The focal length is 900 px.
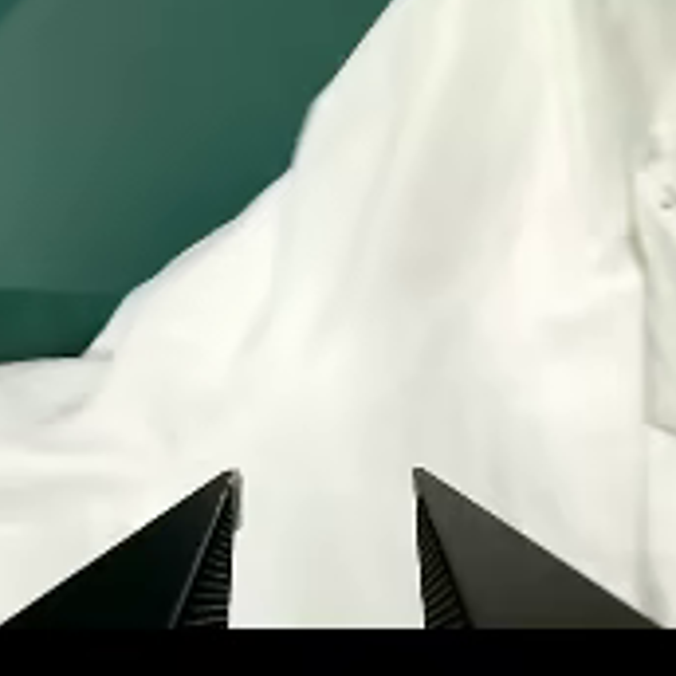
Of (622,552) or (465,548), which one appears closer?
(465,548)

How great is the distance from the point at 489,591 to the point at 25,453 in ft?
1.215

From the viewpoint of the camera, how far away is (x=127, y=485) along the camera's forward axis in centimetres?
40.4

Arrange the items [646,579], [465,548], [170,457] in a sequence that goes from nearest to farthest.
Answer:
[465,548] → [646,579] → [170,457]

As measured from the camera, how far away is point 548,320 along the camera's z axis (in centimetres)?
28.6

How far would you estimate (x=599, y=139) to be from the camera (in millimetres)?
276

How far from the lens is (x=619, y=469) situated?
0.875ft

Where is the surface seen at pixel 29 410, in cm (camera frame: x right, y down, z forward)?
(-15.6, 3.7, 44.6)

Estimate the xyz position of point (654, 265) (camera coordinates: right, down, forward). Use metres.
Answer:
(0.090, -0.021, 0.264)

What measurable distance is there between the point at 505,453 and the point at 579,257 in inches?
2.58

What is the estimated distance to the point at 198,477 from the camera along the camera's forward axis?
37.8 cm

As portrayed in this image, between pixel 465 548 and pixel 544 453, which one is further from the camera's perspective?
pixel 544 453

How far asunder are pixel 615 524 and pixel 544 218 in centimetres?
9.5

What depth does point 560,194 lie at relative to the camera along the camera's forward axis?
0.284 m

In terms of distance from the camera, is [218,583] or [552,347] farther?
[552,347]

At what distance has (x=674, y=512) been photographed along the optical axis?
0.255 m

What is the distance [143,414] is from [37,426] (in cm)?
7.8

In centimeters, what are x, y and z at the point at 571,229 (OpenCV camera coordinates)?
(7.1, -3.3, 28.2)

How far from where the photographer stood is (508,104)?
294 mm

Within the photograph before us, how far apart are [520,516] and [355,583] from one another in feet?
0.229

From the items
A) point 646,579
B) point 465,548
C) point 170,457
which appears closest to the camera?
point 465,548

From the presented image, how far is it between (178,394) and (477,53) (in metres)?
0.185

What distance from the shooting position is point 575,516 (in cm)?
27.4
